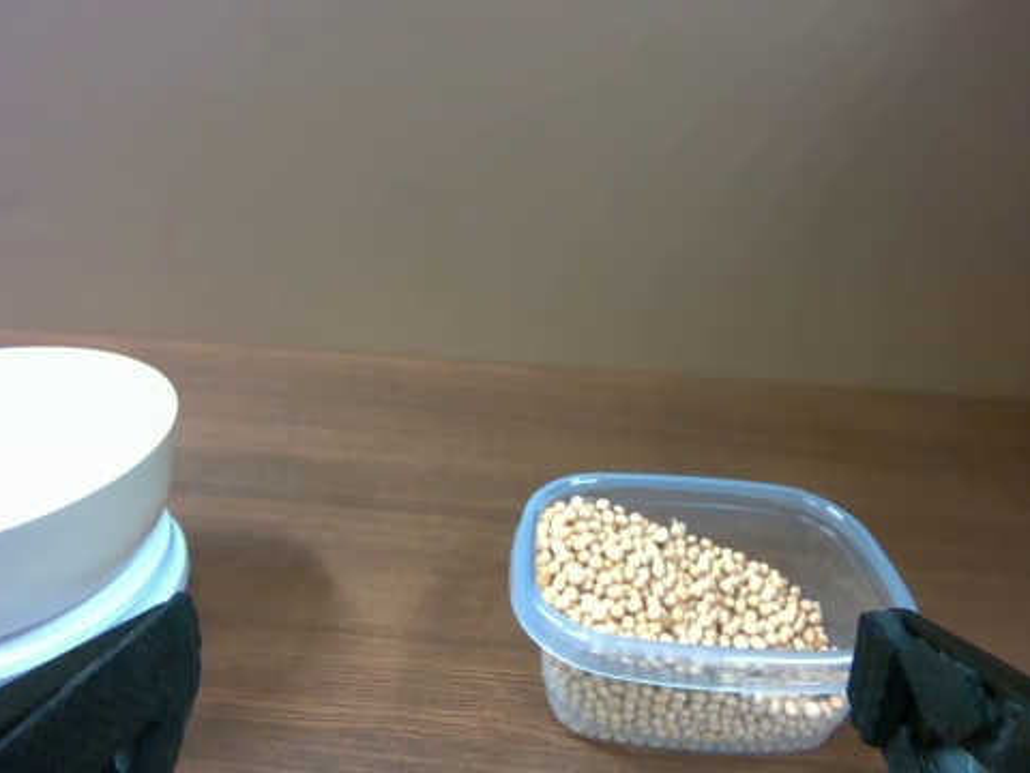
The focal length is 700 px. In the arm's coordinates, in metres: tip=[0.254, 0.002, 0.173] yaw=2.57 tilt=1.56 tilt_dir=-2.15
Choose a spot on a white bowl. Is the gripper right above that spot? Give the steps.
White bowl: pixel (13, 436)
Where the gripper would land: below the image
Error right in the image ≈ -0.260 m
Error up in the image ≈ 0.234 m
Image right, in the arm's axes = (cos(yaw), sin(yaw)) = (cos(2.57), sin(2.57)) = (-0.841, 0.541)
Image up, in the arm's axes = (-sin(yaw), cos(yaw)) = (-0.541, -0.841)
Move = error right · image right + error up · image up = -0.260 · (-0.841, 0.541) + 0.234 · (-0.541, -0.841) = (0.092, -0.337) m
Target = tip + move = (0.254, 0.002) + (0.092, -0.337) = (0.346, -0.335) m
Length of the move = √(0.092² + (-0.337)²) = 0.349 m
Lined up (within 0.02 m)? 0.349 ≥ 0.02, so no
